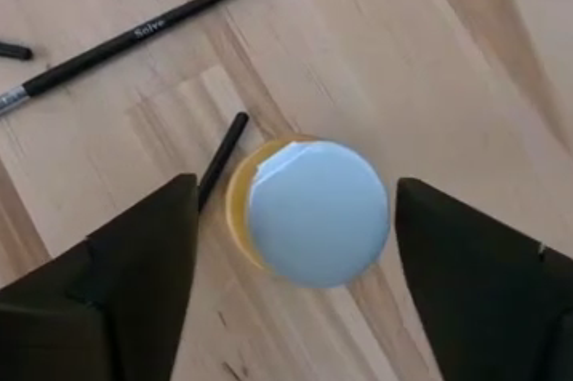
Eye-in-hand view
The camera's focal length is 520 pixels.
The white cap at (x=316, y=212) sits 0.5 in from the gripper's fingertips.
